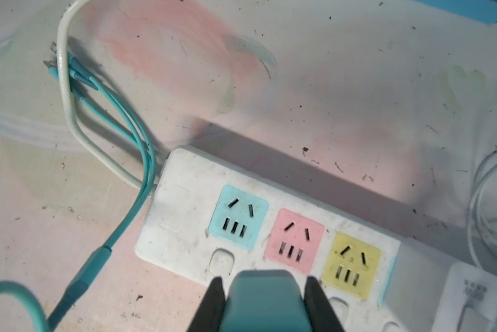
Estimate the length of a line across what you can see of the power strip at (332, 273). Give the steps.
Real size ≈ 18.9 cm
Edge pixels: (153, 199), (460, 327)
Apparent size = √((460 - 153)² + (327 - 199)²) = 333 px
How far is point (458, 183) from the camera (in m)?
0.220
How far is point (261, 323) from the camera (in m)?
0.072
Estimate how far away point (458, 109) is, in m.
0.226
